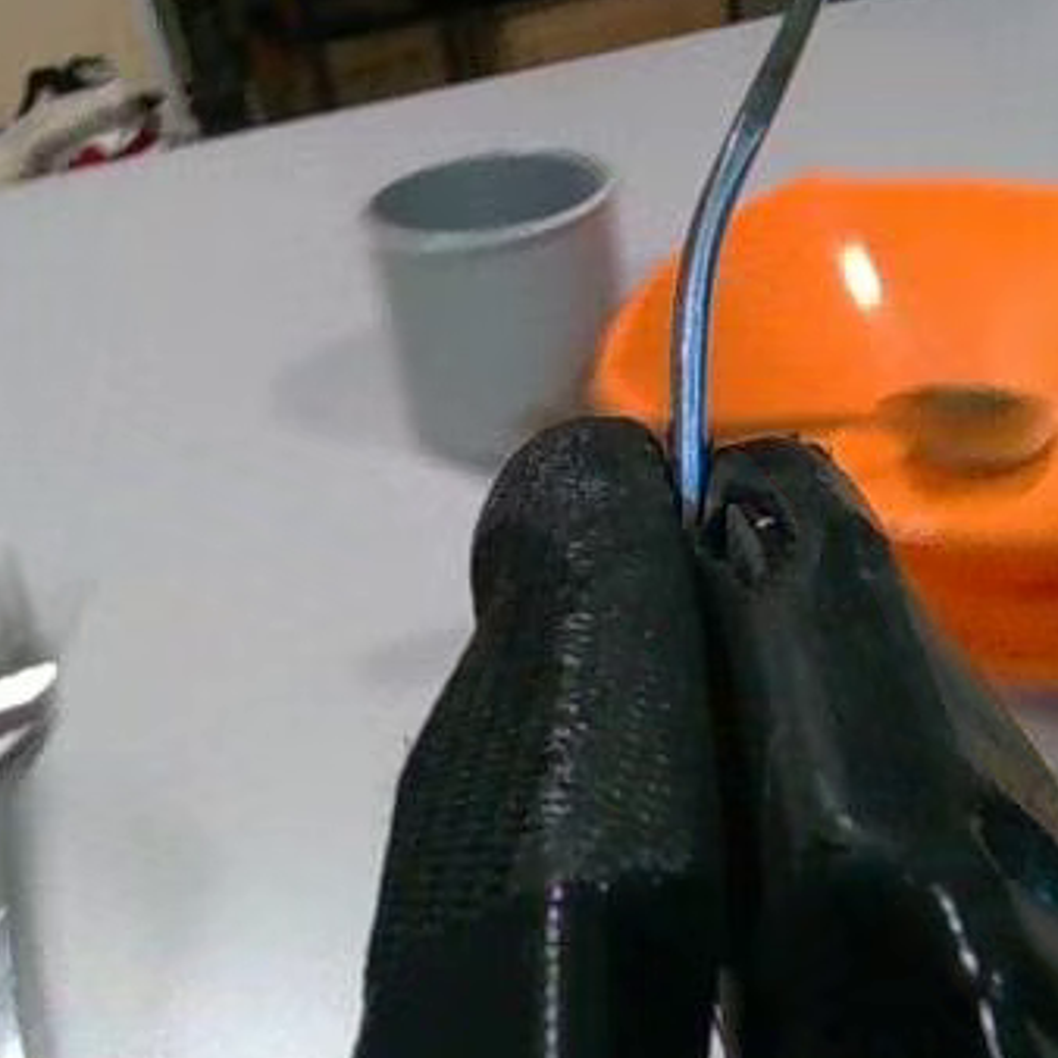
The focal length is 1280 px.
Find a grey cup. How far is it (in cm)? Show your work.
Location: (496, 245)
Edges: (392, 331), (618, 280)
Span in the image = sqrt((618 - 392)**2 + (331 - 280)**2) = 232 px
Physical span ~ 6.6 cm
Distance = focal length * physical span / span in the image = 1280 * 6.6 / 232 = 36.4 cm
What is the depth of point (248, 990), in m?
0.231
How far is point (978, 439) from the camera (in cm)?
32.3
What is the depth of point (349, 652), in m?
0.310
